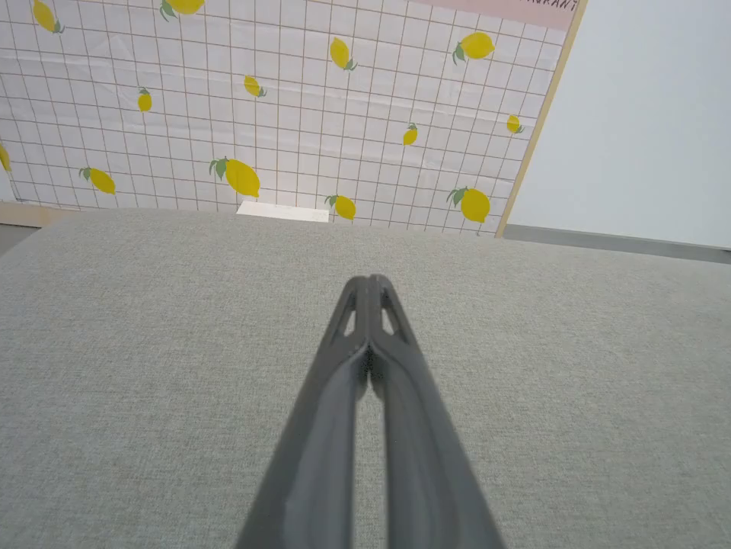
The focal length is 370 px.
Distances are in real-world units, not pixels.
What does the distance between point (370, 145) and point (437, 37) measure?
0.781 ft

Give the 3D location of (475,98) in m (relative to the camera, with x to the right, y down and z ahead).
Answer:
(0.225, -0.362, 0.763)

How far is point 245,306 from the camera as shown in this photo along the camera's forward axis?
0.279 meters

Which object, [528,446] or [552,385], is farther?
[552,385]

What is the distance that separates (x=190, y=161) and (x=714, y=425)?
90.5 cm

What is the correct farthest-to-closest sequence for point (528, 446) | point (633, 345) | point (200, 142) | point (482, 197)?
point (482, 197) → point (200, 142) → point (633, 345) → point (528, 446)

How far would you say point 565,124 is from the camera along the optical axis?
3.182 feet

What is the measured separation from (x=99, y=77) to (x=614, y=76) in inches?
45.88

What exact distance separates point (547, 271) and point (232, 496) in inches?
13.60

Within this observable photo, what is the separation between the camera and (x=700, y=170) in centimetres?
106.1

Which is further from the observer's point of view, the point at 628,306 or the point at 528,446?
the point at 628,306

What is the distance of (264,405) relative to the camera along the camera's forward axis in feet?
0.702

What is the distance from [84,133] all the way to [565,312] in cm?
94.9

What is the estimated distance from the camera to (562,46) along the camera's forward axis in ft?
2.339

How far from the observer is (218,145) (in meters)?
0.790

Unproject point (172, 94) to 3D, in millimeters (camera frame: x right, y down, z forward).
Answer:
(-391, -365, 726)

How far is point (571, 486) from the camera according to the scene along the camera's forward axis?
0.197 meters

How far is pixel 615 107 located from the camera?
3.118ft

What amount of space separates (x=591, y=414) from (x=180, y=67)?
842mm

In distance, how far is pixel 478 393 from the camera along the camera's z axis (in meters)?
0.240

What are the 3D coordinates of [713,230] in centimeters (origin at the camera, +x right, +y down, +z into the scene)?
(110.0, -13.8, 118.0)

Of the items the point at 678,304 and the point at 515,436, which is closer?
the point at 515,436

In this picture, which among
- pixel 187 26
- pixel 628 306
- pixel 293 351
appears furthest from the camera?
pixel 187 26
